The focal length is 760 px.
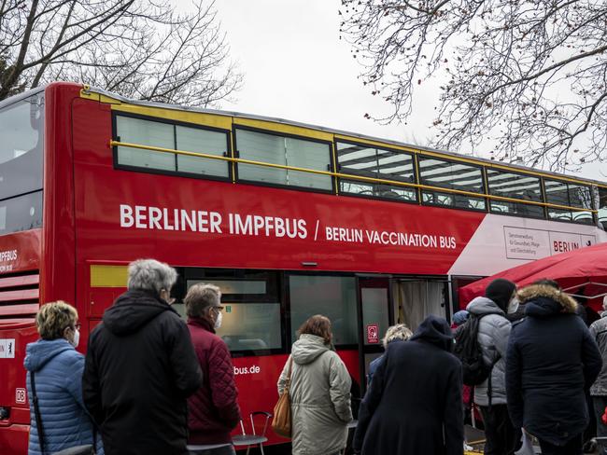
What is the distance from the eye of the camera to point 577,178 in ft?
47.4

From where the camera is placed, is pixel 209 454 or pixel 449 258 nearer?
pixel 209 454

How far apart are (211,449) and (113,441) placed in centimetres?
100

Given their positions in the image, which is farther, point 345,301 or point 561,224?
point 561,224

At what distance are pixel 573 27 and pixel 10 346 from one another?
7826 millimetres

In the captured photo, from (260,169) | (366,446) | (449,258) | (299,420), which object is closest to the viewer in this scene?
(366,446)

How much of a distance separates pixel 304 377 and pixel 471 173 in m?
6.59

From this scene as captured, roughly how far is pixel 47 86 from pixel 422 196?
5.62 metres

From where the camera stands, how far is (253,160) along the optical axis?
29.4 ft

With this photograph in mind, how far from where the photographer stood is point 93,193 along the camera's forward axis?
746cm

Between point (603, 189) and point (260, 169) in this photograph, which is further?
point (603, 189)

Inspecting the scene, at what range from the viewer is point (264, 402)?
8469mm

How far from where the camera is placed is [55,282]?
23.0ft

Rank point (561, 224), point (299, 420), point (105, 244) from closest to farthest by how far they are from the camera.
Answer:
point (299, 420)
point (105, 244)
point (561, 224)

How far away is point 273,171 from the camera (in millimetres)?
9148

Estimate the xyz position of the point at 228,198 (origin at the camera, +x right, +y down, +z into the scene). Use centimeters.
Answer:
(-85, -33, 859)

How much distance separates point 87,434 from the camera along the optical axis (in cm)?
466

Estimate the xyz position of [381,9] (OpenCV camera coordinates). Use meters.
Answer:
(0.93, -2.61, 9.12)

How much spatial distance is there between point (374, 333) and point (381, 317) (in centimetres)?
25

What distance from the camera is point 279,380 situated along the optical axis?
6699 millimetres

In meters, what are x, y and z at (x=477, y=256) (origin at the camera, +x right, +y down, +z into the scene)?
(2.67, 0.45, 11.69)

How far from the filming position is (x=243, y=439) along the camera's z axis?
26.4ft

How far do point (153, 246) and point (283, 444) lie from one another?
10.1 feet
